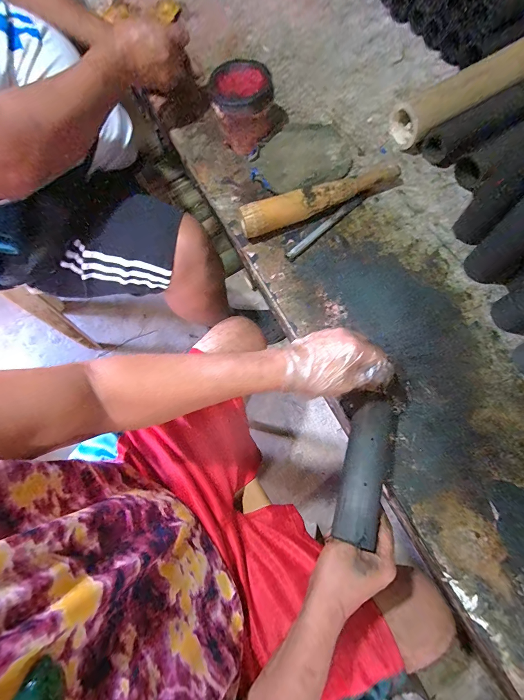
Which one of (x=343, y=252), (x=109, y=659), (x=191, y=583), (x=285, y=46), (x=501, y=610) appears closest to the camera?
(x=109, y=659)

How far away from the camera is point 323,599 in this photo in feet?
1.046

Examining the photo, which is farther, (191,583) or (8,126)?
(8,126)

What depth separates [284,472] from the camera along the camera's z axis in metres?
0.924

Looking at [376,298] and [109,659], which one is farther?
[376,298]

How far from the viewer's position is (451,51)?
629mm

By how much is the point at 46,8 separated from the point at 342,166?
0.782m

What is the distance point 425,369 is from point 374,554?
253 millimetres

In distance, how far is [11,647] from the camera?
0.502ft

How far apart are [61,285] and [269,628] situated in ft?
2.118

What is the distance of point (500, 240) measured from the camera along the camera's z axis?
0.464 m

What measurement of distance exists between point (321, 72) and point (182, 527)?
2.836 feet

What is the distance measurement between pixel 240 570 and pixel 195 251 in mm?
523

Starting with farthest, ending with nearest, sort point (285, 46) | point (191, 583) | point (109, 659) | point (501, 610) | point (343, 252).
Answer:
point (285, 46) → point (343, 252) → point (501, 610) → point (191, 583) → point (109, 659)

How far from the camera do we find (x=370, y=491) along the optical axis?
0.364 metres

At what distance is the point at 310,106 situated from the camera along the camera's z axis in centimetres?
62.7

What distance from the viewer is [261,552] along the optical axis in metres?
0.465

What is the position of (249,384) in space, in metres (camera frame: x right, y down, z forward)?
(-0.014, 0.038, 0.353)

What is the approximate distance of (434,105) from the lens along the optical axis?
0.530 m

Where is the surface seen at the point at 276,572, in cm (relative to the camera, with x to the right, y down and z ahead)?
(2.1, 31.7, 44.9)

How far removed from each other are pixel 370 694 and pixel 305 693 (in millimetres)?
194

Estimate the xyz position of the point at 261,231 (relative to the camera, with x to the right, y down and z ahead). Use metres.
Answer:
(0.000, -0.194, 0.513)
